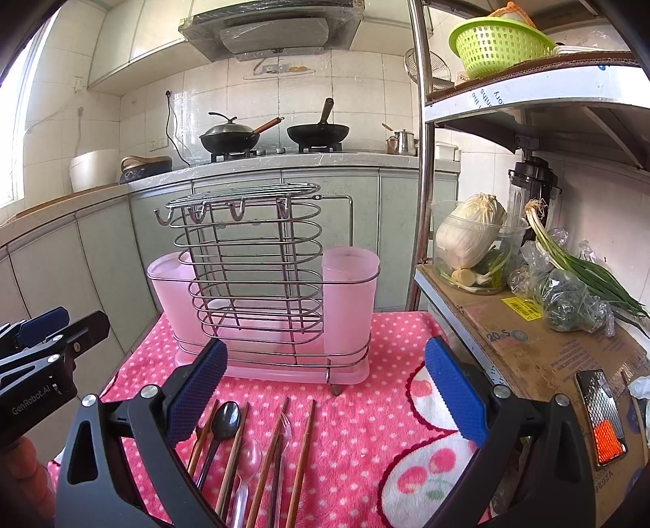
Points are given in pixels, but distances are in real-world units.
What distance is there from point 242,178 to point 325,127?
0.44 m

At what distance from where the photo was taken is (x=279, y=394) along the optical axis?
11.24 inches

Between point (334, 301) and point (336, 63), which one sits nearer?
point (334, 301)

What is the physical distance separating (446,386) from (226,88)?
1.75 metres

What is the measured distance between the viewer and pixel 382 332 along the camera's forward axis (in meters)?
0.38

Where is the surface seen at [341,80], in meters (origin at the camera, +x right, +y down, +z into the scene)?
(0.097, -1.159, 1.233)

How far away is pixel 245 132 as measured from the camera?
1.04m

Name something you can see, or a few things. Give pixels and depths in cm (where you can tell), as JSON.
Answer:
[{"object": "kitchen counter", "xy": [284, 161], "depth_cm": 90.4}, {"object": "pink drip tray", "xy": [284, 372], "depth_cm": 28.0}, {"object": "metal shelf", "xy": [542, 87]}, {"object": "black spoon", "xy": [222, 418], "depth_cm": 23.2}, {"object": "clear plastic spoon", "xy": [249, 454]}, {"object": "cabbage", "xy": [466, 231], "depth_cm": 41.5}]

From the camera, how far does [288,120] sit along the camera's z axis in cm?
132.3

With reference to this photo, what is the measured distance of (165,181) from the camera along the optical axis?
2.909 ft

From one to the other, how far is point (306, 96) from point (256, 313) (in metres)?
1.44

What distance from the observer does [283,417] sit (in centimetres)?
25.3

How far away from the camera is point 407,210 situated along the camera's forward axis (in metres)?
1.02

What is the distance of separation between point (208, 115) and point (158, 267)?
1.49m

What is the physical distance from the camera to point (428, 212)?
0.55 m

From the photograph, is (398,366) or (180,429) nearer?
(180,429)

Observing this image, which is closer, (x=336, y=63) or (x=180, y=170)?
(x=180, y=170)

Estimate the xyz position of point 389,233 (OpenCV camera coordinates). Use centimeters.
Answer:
(27.6, -14.9, 105.7)
